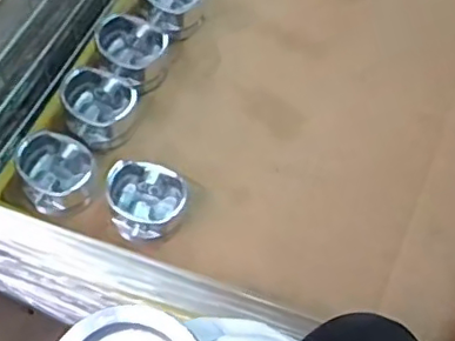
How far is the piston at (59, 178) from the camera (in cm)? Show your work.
Endpoints: (55, 132), (55, 217)
Physical span ≈ 8.5 cm
Apparent span = 217 - 132 = 85 px
Focal length ≈ 690 px
Depth = focal length · physical span / apparent span = 690 · 8.5 / 85 = 69.0 cm
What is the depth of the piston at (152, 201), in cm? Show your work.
Endpoints: (106, 196), (189, 196)
Physical span ≈ 8.2 cm
Apparent span = 189 - 106 = 83 px
Depth = focal length · physical span / apparent span = 690 · 8.2 / 83 = 68.2 cm
